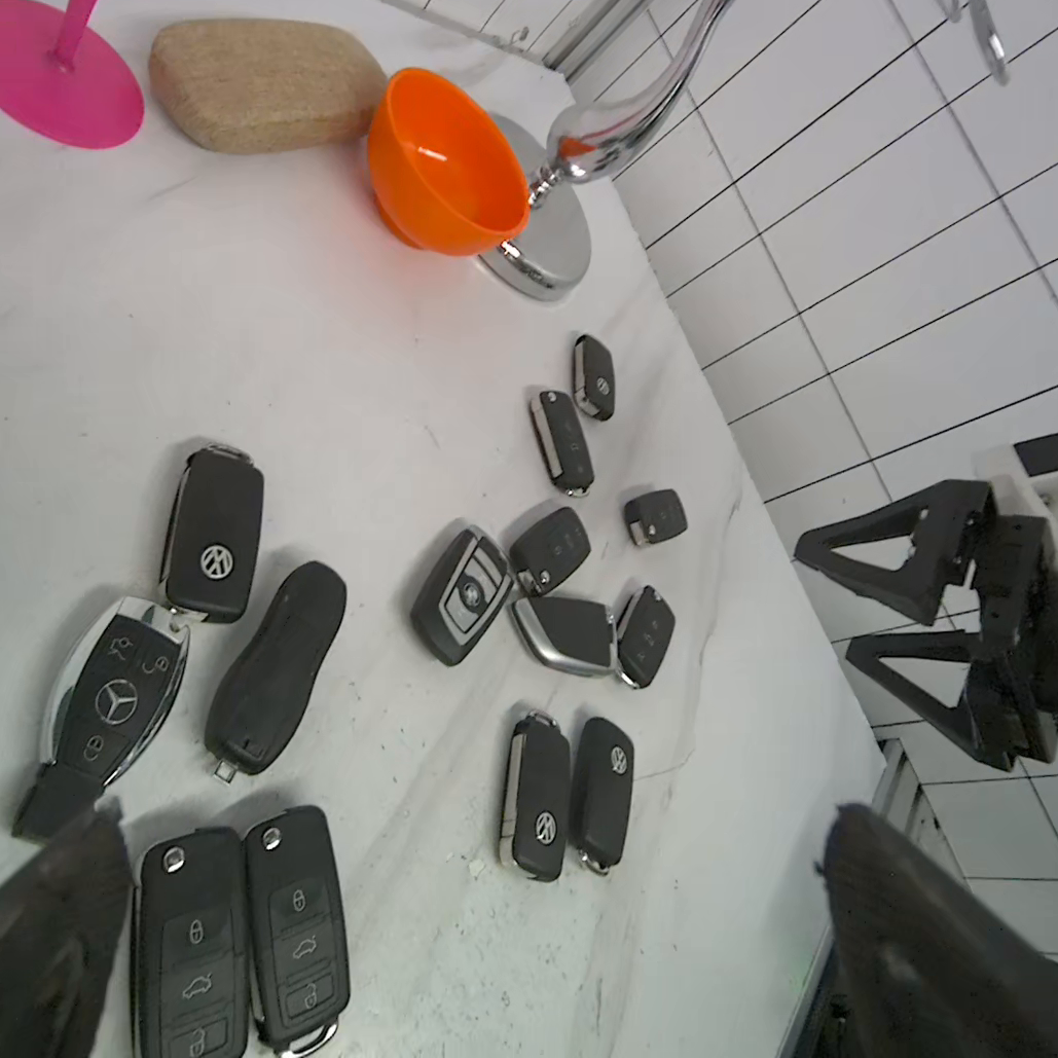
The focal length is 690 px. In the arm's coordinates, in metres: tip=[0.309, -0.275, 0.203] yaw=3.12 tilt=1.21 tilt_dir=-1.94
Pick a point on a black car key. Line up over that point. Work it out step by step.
Black car key: pixel (287, 845)
Where the gripper would land: (51, 900)
Error right in the image ≈ 0.069 m
Error up in the image ≈ 0.017 m
Image right, in the arm's axes = (cos(yaw), sin(yaw)) = (cos(3.12), sin(3.12)) = (-1.000, 0.022)
Image up, in the arm's axes = (-sin(yaw), cos(yaw)) = (-0.022, -1.000)
Move = error right × image right + error up × image up = 0.069 × (-1.000, 0.022) + 0.017 × (-0.022, -1.000) = (-0.069, -0.015) m
Target = tip + move = (0.309, -0.275) + (-0.069, -0.015) = (0.240, -0.290) m
Length of the move = √((-0.069)² + (-0.015)²) = 0.071 m
Lined up already (within 0.02 m)? 0.071 ≥ 0.02, so no
